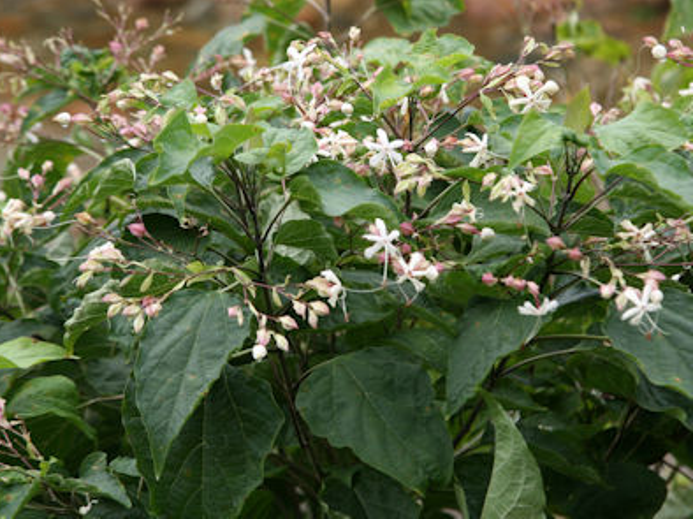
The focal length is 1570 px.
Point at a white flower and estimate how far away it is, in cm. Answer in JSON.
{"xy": [382, 243], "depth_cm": 95.8}
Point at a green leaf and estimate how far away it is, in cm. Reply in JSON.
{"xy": [182, 361], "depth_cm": 96.9}
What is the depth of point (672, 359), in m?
0.979
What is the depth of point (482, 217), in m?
1.017
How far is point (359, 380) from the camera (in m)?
1.055
